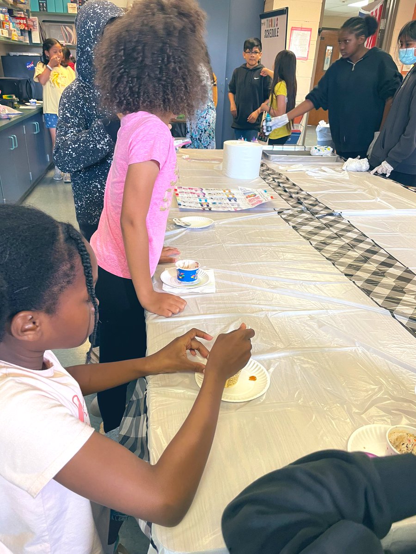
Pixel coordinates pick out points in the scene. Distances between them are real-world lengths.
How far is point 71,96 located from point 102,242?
2.09 feet

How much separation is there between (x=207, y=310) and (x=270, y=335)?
0.17 m

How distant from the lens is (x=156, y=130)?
90 cm

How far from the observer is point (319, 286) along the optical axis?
3.47ft

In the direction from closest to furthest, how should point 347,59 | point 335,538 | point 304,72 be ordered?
1. point 335,538
2. point 347,59
3. point 304,72

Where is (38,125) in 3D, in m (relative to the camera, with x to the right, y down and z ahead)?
(-1.87, -1.68, 4.30)

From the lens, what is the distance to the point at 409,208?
1643 mm

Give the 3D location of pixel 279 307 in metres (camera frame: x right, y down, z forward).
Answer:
(0.18, 0.07, 0.96)

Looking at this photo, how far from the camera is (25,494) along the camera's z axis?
1.73 ft

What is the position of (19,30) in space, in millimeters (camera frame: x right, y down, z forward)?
(-2169, -2832, 4461)

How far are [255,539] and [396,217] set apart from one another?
1.50 m

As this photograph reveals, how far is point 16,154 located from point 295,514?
3.83 metres

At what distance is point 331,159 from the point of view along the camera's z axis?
251cm

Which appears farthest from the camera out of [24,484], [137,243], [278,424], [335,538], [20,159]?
[20,159]

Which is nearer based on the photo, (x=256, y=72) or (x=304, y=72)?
(x=256, y=72)

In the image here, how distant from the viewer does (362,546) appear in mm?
334

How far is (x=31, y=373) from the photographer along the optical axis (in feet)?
1.95

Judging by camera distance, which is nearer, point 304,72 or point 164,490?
point 164,490

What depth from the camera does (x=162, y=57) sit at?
35.1 inches

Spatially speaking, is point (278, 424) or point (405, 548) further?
point (278, 424)

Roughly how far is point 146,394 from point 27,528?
26 cm

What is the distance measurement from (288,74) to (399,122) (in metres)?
1.65

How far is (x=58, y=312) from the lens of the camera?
22.7 inches
